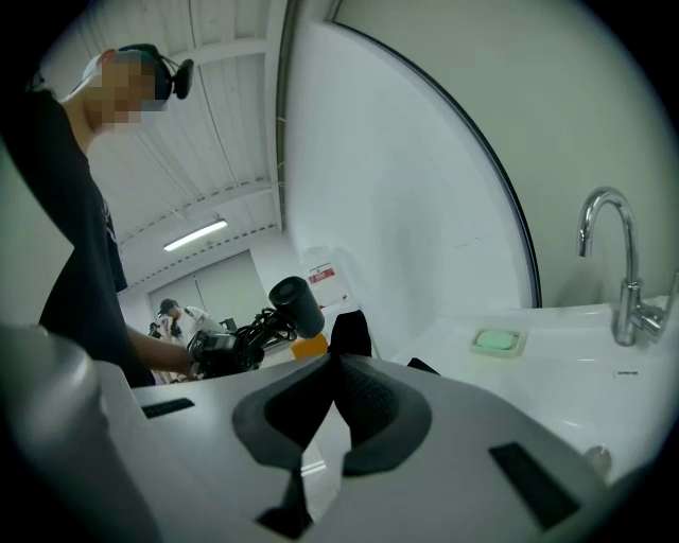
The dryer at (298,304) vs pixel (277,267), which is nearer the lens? The dryer at (298,304)
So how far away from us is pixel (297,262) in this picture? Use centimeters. 394.6 cm
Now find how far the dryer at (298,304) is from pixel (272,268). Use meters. 3.983 m
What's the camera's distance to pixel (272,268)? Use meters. 3.910 m
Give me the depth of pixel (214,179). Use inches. 67.6 in
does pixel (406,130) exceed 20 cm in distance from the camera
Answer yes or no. Yes
